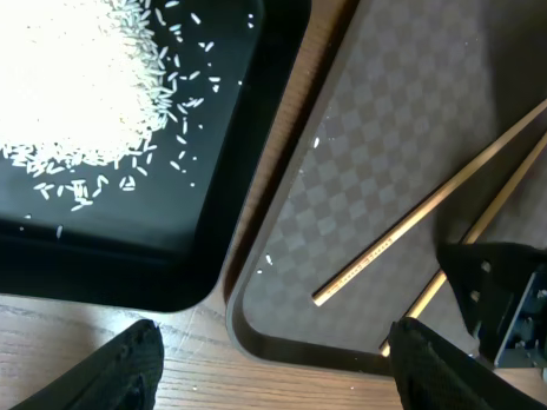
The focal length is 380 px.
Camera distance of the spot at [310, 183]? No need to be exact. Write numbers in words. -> Twenty-five centimetres.
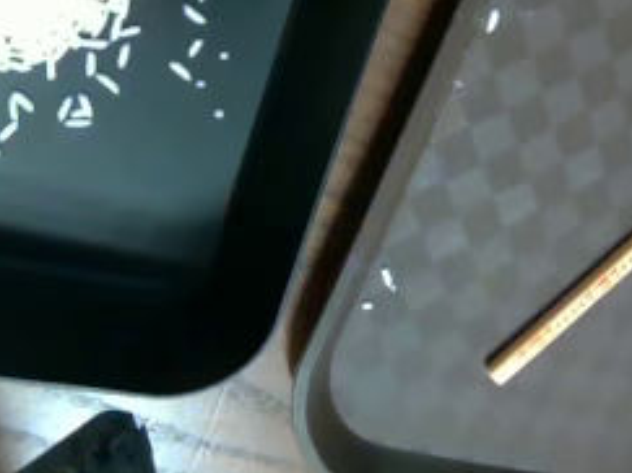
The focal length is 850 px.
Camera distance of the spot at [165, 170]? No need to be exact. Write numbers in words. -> Twenty-three centimetres.
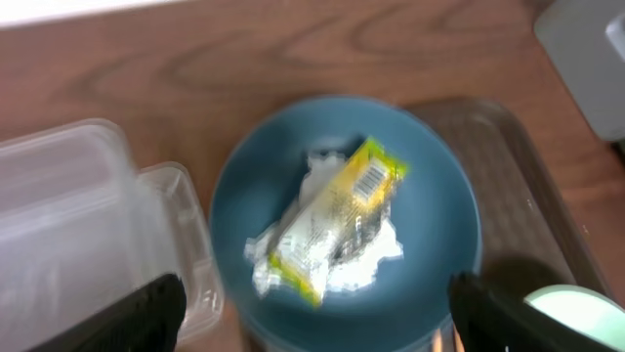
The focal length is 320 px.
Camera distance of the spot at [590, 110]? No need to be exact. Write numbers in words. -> Thirty-four centimetres.
